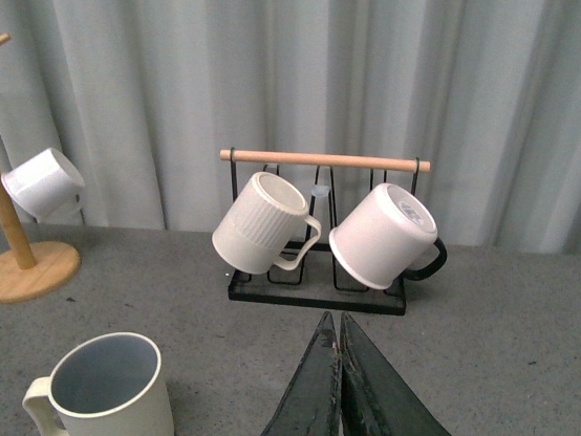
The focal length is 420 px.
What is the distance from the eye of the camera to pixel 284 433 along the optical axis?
2.45 inches

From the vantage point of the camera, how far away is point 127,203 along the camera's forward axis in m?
0.678

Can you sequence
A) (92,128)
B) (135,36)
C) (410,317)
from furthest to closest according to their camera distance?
(92,128) → (135,36) → (410,317)

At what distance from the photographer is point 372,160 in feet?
1.617

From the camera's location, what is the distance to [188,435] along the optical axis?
14.69 inches

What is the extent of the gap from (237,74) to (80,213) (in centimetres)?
36.4

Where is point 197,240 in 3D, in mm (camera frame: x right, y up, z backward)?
(-148, -36, -666)

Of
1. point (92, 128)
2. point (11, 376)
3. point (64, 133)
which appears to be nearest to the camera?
point (11, 376)

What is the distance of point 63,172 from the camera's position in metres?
0.517

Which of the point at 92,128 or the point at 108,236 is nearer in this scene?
the point at 92,128

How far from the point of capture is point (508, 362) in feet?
1.476

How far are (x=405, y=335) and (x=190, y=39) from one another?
45.9cm

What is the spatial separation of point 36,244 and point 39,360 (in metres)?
0.246

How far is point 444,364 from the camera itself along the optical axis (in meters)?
0.447

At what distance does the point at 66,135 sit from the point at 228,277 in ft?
1.103

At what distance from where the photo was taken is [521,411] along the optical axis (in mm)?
396

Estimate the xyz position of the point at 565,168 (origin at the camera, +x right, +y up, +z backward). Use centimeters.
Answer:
(39.2, 7.1, -59.0)

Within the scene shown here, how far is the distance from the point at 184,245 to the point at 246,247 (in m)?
0.217

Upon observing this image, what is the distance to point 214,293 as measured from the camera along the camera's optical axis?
552 mm

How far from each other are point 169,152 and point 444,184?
0.429 m

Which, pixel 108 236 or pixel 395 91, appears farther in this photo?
pixel 108 236

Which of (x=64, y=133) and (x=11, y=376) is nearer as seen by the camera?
(x=11, y=376)

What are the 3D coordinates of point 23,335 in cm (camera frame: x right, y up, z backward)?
(-31.4, -13.9, -48.4)
